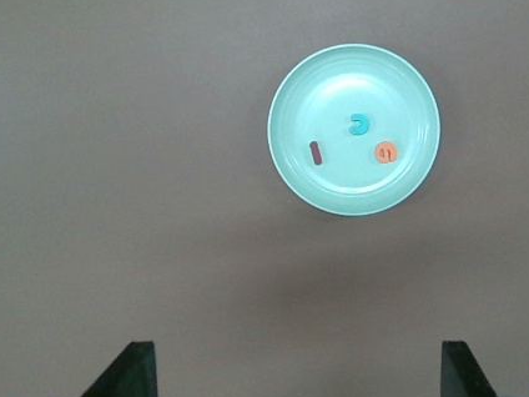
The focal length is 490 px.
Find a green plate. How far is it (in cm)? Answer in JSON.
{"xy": [352, 74], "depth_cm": 56.5}
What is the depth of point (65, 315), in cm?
61.1
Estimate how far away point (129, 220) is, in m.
0.593
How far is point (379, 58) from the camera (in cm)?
54.9
